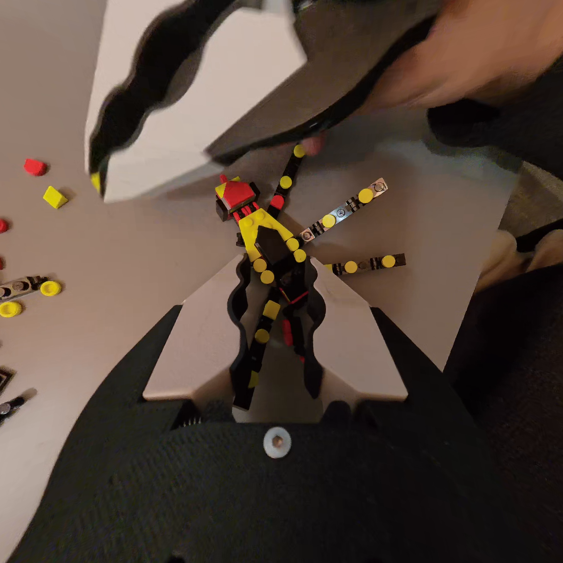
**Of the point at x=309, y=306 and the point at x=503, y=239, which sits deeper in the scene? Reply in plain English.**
Of the point at x=309, y=306 and the point at x=503, y=239, the more distant from the viewpoint is the point at x=503, y=239.

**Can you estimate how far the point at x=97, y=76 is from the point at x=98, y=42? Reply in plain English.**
A straight line from the point at x=98, y=42 to the point at x=97, y=76 would be 0.099m long.

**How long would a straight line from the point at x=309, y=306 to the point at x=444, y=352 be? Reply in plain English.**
The 3D distance between the point at x=309, y=306 and the point at x=444, y=352 comes to 0.144m.

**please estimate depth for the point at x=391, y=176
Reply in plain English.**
The point at x=391, y=176 is at a depth of 0.189m.

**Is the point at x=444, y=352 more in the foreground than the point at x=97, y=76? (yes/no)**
no

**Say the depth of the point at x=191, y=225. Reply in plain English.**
The image puts the point at x=191, y=225 at a depth of 0.148m.

